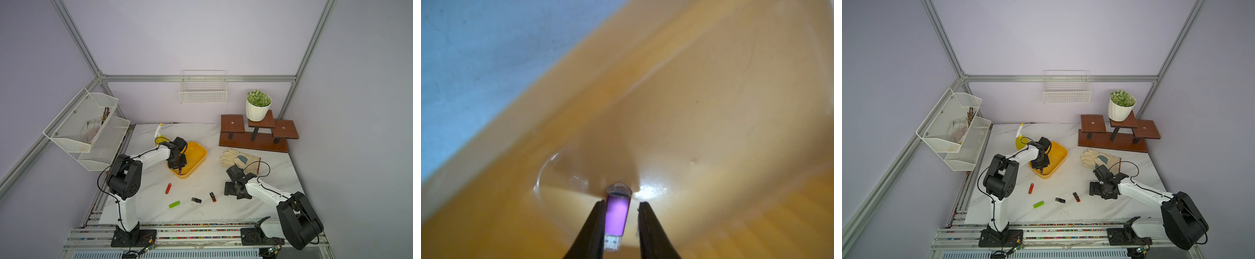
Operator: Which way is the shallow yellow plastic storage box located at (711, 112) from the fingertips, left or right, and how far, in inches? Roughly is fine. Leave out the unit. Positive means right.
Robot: 2
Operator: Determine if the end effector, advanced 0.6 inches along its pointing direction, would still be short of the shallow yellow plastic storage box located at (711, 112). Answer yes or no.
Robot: Yes.
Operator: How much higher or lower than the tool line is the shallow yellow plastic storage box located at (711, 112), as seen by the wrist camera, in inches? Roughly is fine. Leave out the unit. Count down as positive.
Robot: -2
